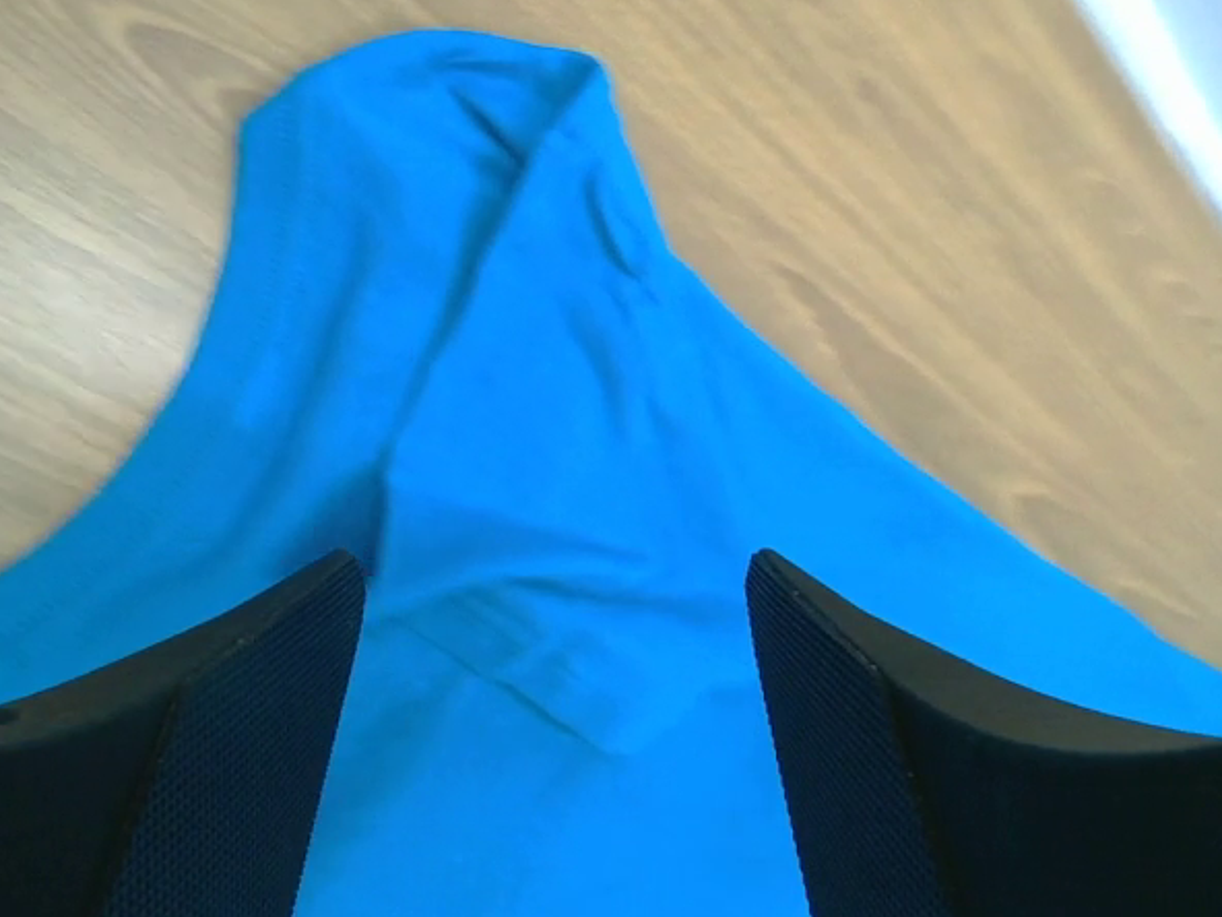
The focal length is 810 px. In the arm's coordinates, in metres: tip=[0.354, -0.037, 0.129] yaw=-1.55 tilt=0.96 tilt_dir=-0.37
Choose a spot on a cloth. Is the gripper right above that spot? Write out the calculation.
Cloth: at (465, 376)
Spot straight below the gripper: (387, 515)
Offset right in the image: about 0.027 m
Offset up in the image: about 0.043 m
Image right, in the arm's axes = (cos(yaw), sin(yaw)) = (cos(-1.55), sin(-1.55)) = (0.021, -1.000)
Image up, in the arm's axes = (-sin(yaw), cos(yaw)) = (1.000, 0.021)
Move = offset right * image right + offset up * image up = 0.027 * (0.021, -1.000) + 0.043 * (1.000, 0.021) = (0.044, -0.026) m
Target = tip + move = (0.354, -0.037) + (0.044, -0.026) = (0.398, -0.063) m
Distance to move = sqrt(0.044^2 + (-0.026)^2) = 0.051 m
Lined up (within 0.02 m)? 0.051 >= 0.02, so no
